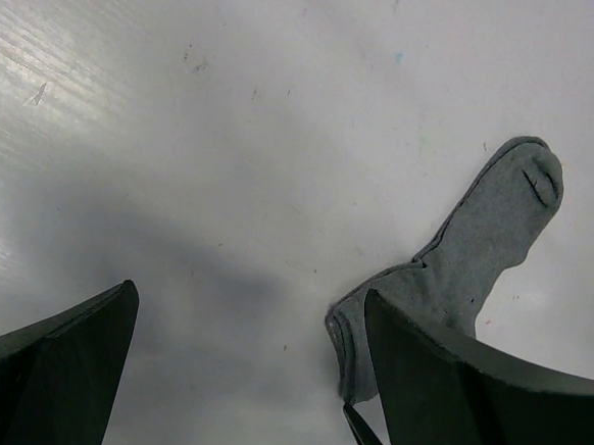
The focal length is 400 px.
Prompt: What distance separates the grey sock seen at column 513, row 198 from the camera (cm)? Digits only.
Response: 29.5

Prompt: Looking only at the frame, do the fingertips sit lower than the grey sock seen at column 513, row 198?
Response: yes

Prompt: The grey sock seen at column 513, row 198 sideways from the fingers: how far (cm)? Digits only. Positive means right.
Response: 18.9

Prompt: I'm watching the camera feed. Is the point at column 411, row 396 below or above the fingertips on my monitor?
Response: below

